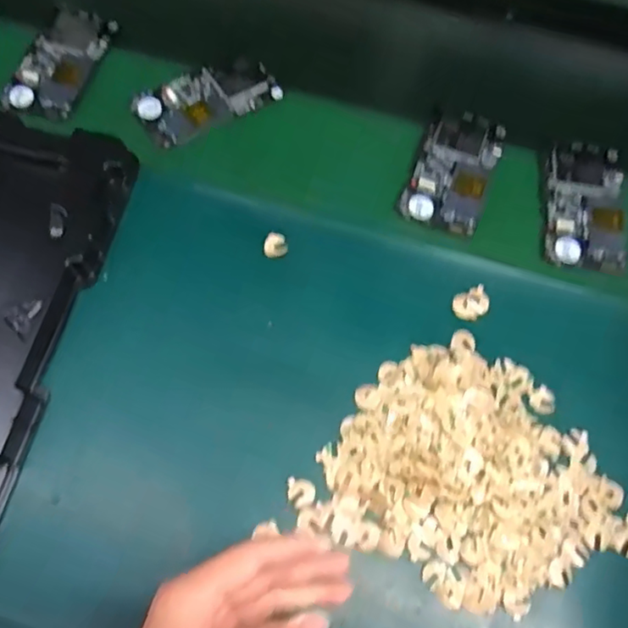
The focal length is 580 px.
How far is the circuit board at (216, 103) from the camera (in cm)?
51.1
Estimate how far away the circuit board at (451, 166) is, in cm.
48.9
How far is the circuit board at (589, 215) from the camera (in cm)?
48.0
